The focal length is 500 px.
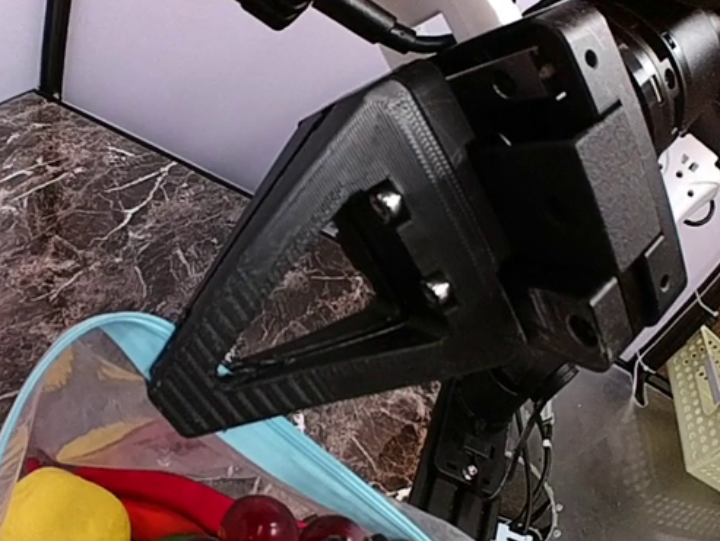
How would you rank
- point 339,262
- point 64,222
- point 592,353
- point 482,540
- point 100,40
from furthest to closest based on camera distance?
point 100,40 → point 339,262 → point 64,222 → point 482,540 → point 592,353

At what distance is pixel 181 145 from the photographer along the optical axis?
2.209 ft

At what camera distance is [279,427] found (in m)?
0.114

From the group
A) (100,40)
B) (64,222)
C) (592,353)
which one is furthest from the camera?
(100,40)

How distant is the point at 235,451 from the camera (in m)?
0.114

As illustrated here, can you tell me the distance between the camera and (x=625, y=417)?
1.849 ft

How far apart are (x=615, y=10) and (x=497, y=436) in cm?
41.8

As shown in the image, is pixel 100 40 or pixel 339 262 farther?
pixel 100 40

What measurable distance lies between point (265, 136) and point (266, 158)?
3.1cm

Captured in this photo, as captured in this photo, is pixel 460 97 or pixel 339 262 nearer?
pixel 460 97

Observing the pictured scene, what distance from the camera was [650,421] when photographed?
0.577 metres

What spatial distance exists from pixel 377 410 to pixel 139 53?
0.575m

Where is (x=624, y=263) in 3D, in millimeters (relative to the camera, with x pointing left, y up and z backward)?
(-47, 1, -80)

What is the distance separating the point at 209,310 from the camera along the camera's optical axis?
3.73 inches

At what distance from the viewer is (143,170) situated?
57.7 centimetres

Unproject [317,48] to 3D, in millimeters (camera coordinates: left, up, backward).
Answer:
(49, 265, -559)

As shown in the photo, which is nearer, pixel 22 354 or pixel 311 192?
pixel 311 192

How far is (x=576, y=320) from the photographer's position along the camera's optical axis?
89mm

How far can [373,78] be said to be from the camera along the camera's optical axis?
0.561 m

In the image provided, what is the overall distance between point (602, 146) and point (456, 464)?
0.395m

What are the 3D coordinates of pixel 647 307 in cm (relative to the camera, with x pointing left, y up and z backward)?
(-5.7, -0.7, -8.8)

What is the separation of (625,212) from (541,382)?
34.0 centimetres

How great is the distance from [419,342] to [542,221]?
0.036m
